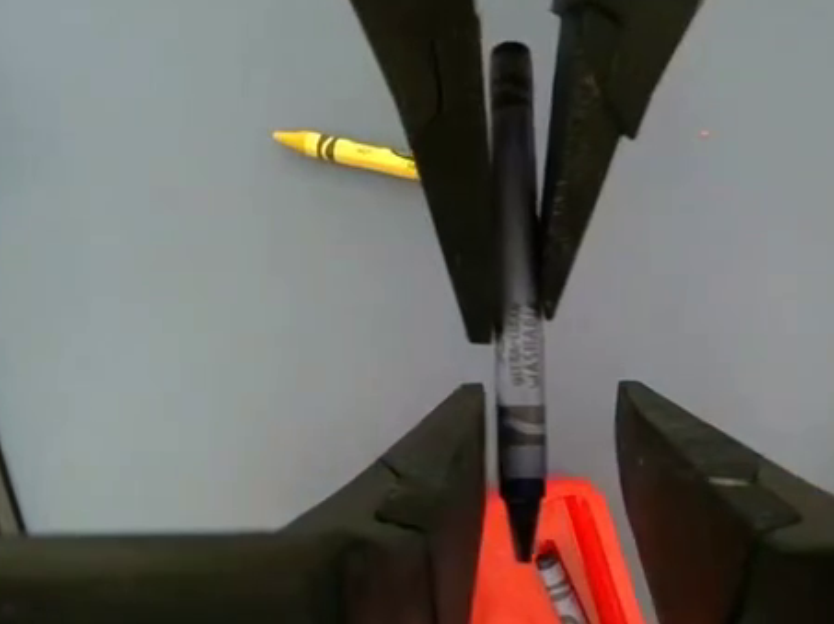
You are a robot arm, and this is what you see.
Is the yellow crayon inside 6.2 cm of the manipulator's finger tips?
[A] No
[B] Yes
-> A
